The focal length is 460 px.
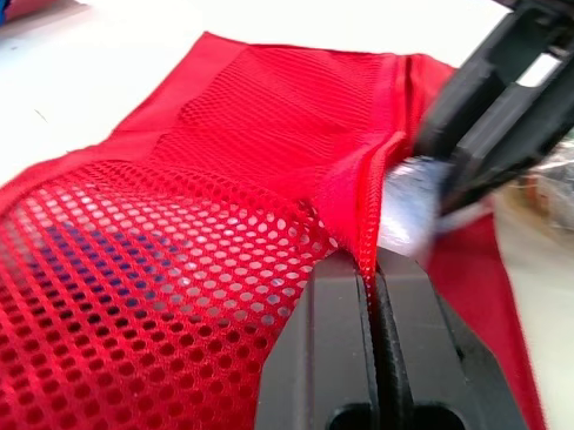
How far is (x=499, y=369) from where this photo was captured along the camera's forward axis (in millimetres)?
60

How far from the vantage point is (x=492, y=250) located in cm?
15.8

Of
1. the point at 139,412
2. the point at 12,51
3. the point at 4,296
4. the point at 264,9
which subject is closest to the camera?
the point at 139,412

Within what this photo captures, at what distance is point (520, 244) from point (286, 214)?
0.291 feet

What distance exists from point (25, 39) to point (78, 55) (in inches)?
2.48

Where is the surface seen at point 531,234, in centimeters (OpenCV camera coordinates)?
(9.2, 0.7, 16.6)

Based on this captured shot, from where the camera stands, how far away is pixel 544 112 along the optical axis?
0.133 m

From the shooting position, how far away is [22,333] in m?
0.104

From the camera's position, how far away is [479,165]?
14.1 centimetres

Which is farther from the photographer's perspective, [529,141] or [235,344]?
[529,141]

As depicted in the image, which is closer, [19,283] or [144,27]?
[19,283]

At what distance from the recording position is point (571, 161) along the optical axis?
16.4 centimetres

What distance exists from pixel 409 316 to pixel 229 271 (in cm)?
6.0

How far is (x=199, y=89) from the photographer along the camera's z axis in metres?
0.255

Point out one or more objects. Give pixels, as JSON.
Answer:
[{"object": "mesh lip", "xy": [348, 202]}]

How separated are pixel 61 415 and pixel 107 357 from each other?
0.013 m

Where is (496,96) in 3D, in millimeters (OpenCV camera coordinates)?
(71, -40, 150)

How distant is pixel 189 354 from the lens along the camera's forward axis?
0.096m
